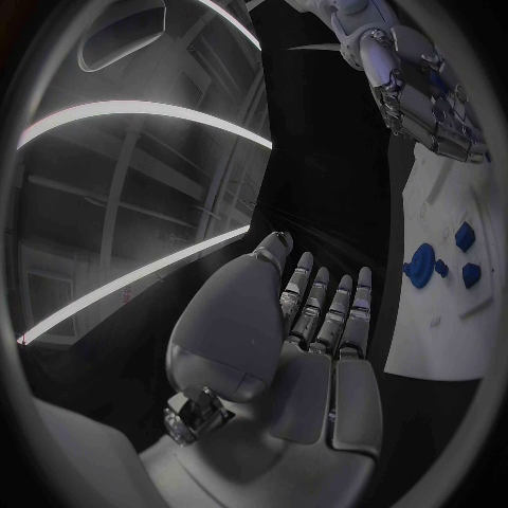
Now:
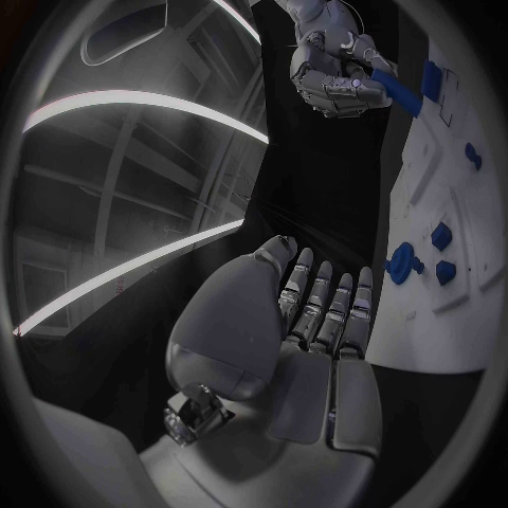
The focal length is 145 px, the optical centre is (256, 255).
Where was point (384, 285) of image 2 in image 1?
[403, 289]
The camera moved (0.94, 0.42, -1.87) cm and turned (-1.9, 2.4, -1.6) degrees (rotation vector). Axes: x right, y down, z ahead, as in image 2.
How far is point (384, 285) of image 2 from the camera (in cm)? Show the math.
Same point in image 1: (403, 289)
Lens distortion: too large to triangulate
Estimated depth ≈ 19.0 cm
